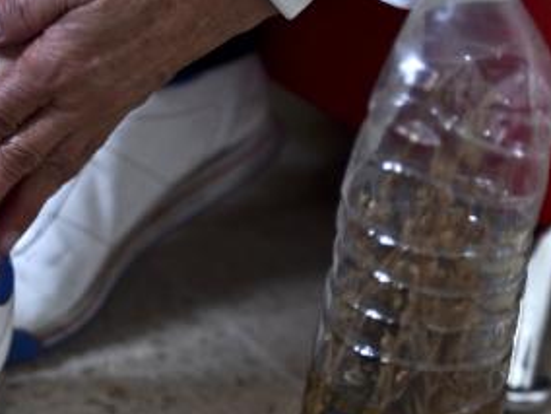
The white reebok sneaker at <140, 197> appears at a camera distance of 4 ft.
